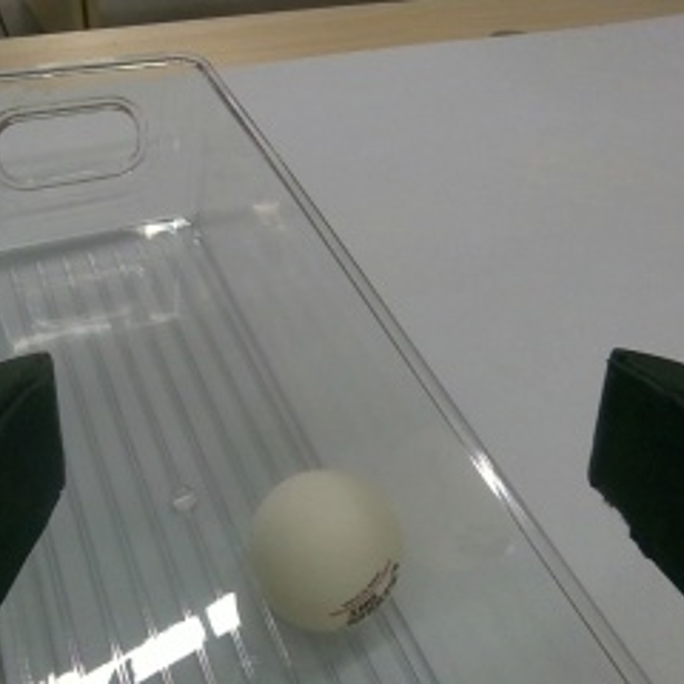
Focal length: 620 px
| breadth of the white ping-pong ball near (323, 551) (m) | 0.037 |
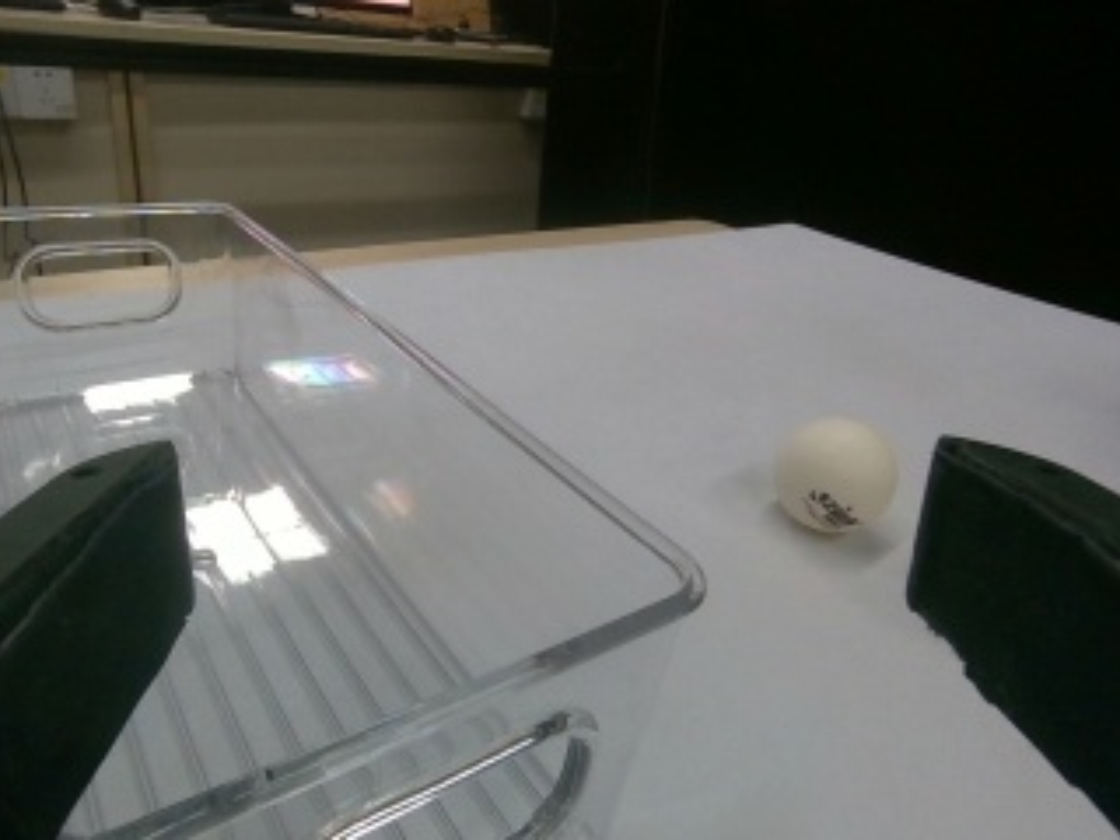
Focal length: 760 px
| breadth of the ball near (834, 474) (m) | 0.039 |
